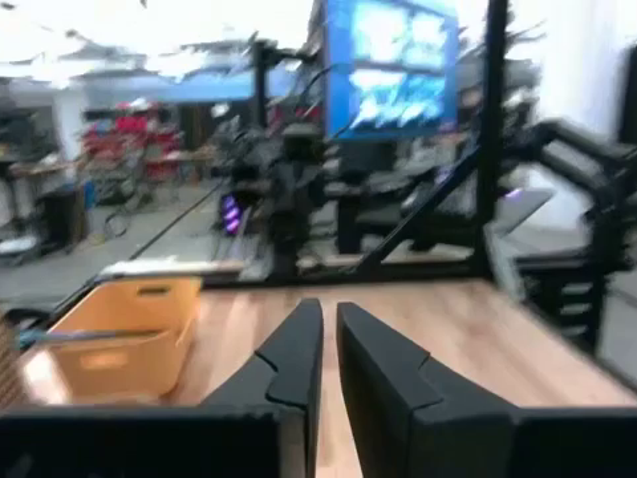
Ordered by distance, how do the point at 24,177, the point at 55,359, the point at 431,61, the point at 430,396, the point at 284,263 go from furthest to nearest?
the point at 24,177, the point at 431,61, the point at 284,263, the point at 55,359, the point at 430,396

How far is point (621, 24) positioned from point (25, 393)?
410.8 cm

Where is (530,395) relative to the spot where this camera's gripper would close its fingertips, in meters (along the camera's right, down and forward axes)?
(0.196, 0.127, 0.304)

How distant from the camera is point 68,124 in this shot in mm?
4053

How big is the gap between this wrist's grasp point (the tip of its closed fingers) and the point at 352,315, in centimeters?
1.4

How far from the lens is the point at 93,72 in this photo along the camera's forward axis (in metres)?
3.995

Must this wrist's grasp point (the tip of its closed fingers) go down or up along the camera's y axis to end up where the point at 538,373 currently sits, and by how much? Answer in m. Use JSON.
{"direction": "down", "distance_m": 0.116}

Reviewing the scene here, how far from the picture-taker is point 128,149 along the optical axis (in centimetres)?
420.7

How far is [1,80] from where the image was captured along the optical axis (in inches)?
148.92

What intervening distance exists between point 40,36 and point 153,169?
5.091 feet

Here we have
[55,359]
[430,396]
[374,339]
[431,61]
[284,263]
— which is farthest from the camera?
[431,61]

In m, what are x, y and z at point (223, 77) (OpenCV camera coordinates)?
(-0.908, -1.538, 4.053)

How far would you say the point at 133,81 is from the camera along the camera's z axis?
4.056m

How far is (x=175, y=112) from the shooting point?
162.72 inches

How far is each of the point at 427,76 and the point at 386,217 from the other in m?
0.395

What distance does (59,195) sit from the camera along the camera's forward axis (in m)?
3.571

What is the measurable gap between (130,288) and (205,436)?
0.627m

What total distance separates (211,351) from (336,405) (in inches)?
6.79

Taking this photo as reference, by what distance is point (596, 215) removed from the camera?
804mm

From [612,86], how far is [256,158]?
12.176 ft

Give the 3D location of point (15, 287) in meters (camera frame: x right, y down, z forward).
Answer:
(-1.908, 0.305, 2.559)

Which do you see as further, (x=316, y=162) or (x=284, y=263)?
(x=284, y=263)

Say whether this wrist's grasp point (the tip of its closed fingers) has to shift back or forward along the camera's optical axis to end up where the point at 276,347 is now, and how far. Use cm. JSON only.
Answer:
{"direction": "back", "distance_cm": 3.2}

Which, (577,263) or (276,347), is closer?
(276,347)

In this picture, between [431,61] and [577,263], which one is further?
[431,61]

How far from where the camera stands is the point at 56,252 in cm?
317.0

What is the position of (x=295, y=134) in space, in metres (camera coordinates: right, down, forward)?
(-0.032, -0.141, 0.583)
